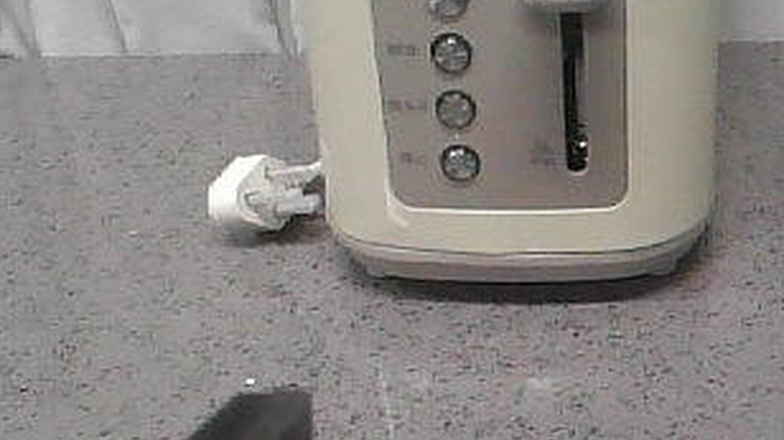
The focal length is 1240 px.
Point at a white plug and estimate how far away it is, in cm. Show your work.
Pixel: (255, 194)
Edge pixels: (266, 156), (266, 230)
Apparent size = 230 − 156 = 74 px
Physical size ≈ 3.0 cm
Distance = focal length × physical size ÷ apparent size = 1240 × 3.0 ÷ 74 = 50.3 cm
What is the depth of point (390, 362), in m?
0.44
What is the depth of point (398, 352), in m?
0.44
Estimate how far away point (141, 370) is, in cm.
44.2
